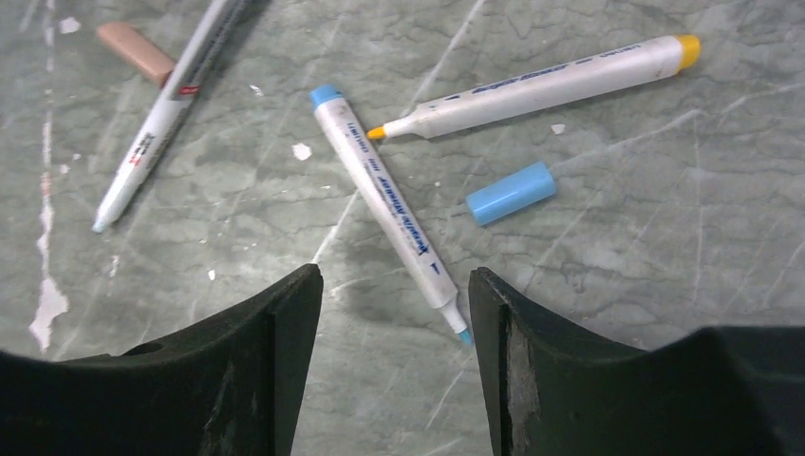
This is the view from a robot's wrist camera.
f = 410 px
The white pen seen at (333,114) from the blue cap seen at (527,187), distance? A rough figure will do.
3 inches

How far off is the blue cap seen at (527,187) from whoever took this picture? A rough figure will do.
6 inches

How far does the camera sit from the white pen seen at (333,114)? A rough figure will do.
6 inches

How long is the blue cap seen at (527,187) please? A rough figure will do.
1 inch

